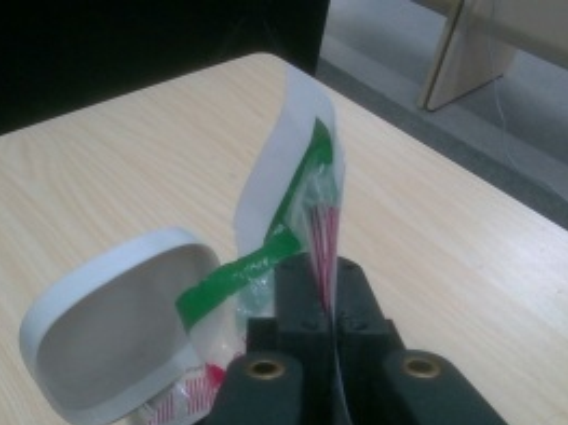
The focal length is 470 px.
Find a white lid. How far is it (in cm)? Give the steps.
Location: (102, 339)
Endpoints: (37, 384), (217, 264)
Span in pixels = √((217 - 37)² + (384 - 264)²) = 216 px
Real span ≈ 7.2 cm
Distance = focal length · real span / span in pixels = 470 · 7.2 / 216 = 15.7 cm
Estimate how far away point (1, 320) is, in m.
0.333
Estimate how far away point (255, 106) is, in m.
0.537
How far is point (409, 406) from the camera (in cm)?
6.1
